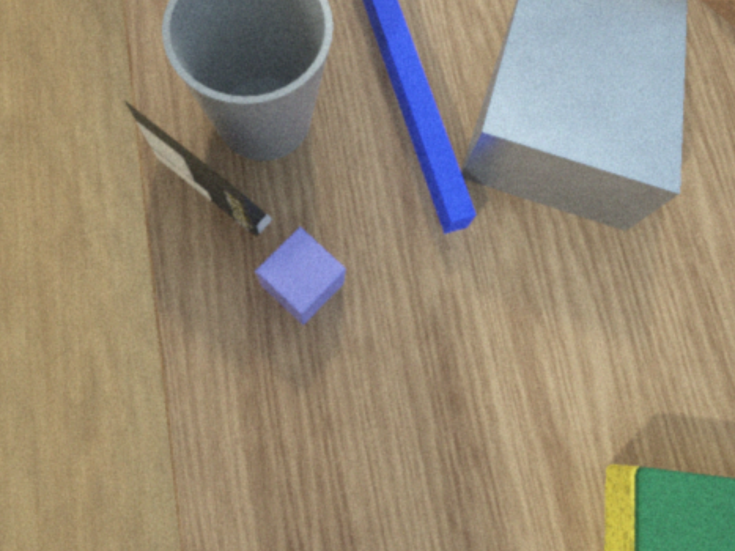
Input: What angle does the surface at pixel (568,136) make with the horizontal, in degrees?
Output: 18
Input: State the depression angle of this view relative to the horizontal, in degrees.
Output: 75
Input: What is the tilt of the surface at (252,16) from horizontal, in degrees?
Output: 82
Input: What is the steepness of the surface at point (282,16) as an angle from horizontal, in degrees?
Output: 82
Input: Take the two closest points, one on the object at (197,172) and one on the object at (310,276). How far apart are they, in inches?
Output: 0.8
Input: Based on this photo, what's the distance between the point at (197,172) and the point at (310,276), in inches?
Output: 2.8
